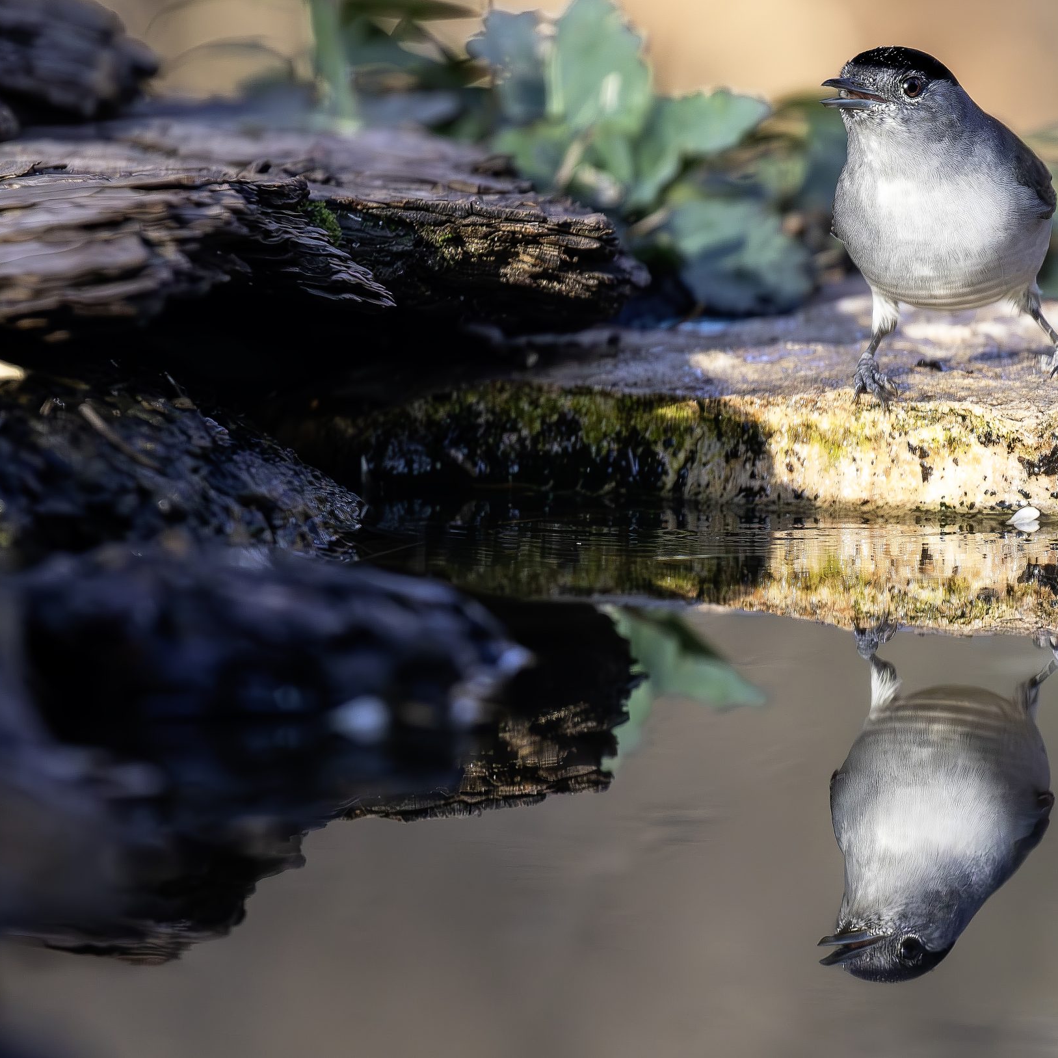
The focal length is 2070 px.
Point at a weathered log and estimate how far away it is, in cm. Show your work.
Position in the image: (429, 219)
Edge pixels: (110, 124), (629, 294)
Size in the image = sqrt((629 - 110)^2 + (294 - 124)^2) = 546 px
Real size: about 18.7 cm
Depth = focal length * real size / size in the image = 2070 * 18.7 / 546 = 70.9 cm
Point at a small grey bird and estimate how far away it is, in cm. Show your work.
Position in the image: (936, 201)
Edge pixels: (879, 47), (1052, 374)
Size in the image = sqrt((1052 - 879)^2 + (374 - 47)^2) = 370 px
Real size: about 11.9 cm
Depth = focal length * real size / size in the image = 2070 * 11.9 / 370 = 66.6 cm
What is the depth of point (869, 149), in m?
0.67
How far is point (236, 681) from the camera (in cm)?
47.3
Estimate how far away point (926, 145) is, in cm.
66.3
